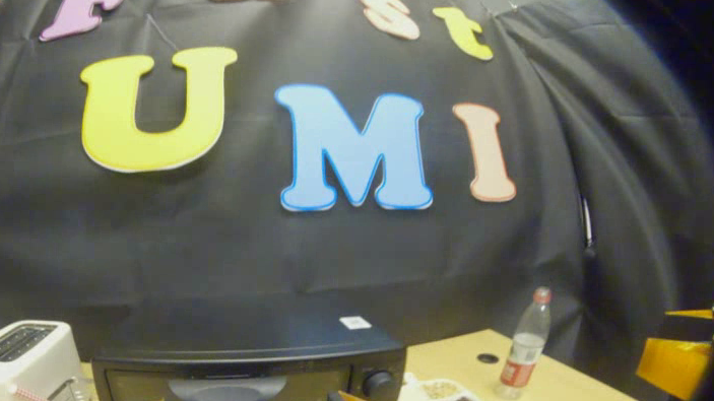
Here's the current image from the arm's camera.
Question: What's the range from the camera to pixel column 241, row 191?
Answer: 23.5 in.

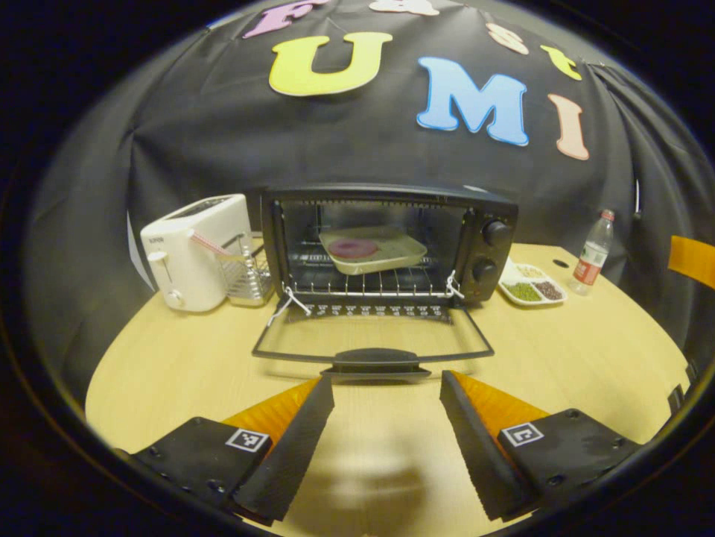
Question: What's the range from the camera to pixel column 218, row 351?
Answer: 11.4 in.

